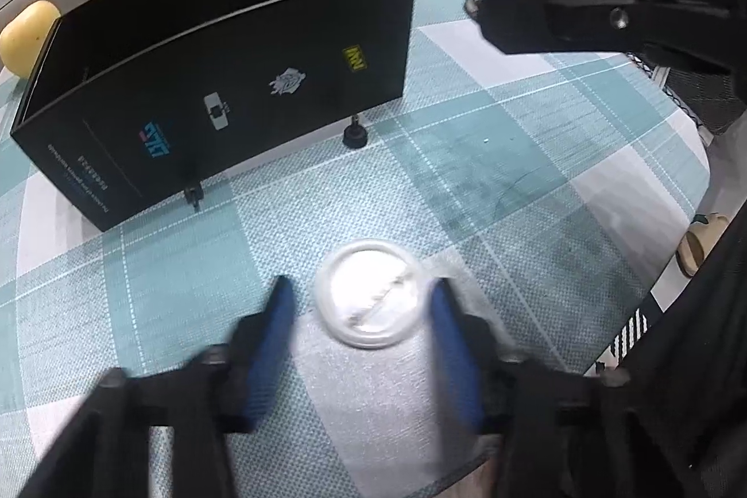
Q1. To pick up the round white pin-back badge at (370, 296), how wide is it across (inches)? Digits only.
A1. 1.6

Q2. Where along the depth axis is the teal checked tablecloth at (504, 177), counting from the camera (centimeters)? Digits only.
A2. 15.5

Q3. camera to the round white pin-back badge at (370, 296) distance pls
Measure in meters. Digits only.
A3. 0.119

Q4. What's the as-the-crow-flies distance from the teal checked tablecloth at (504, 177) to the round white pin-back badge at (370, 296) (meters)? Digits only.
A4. 0.085

